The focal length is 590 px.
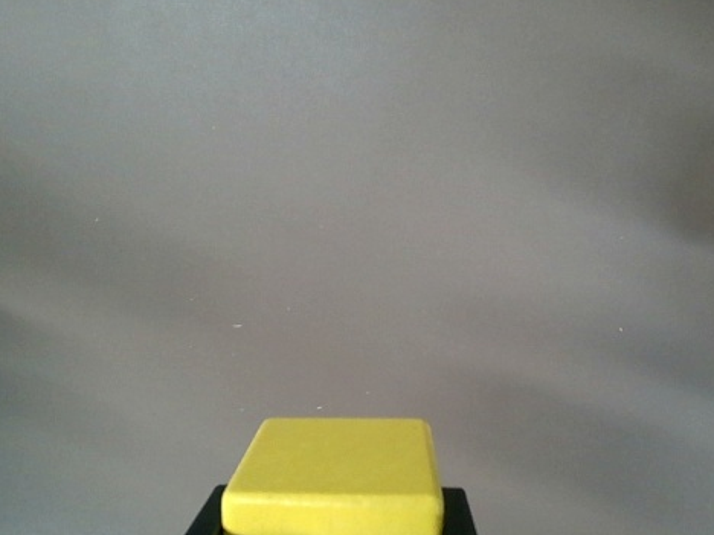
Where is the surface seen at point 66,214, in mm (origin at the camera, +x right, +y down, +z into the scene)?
(-217, -39, 453)

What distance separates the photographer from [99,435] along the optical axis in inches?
19.17

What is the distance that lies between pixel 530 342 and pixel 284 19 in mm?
283

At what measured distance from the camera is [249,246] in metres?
0.440

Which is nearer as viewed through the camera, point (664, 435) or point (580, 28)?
point (580, 28)

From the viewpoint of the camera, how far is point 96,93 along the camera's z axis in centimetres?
43.3

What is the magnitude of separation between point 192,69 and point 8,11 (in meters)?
0.136

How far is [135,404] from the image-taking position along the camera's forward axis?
0.477 m

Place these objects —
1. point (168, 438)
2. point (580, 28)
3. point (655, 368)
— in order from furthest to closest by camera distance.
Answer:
point (168, 438), point (655, 368), point (580, 28)

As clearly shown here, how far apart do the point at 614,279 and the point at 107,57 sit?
389 millimetres

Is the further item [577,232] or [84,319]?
[84,319]

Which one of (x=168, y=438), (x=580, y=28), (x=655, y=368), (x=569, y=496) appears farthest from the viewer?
(x=168, y=438)

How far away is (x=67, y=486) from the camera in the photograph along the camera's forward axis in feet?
1.643

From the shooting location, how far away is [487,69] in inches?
15.59

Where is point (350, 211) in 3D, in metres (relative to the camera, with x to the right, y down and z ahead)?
(-0.004, -0.040, 0.425)

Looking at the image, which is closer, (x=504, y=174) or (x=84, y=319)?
(x=504, y=174)

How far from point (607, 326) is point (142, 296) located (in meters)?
0.349

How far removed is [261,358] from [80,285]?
0.151m

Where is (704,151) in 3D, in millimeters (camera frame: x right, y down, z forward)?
(232, -77, 388)

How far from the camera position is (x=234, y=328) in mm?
454

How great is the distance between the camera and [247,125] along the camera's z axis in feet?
1.390

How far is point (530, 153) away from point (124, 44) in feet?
0.950

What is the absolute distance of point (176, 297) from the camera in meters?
0.455
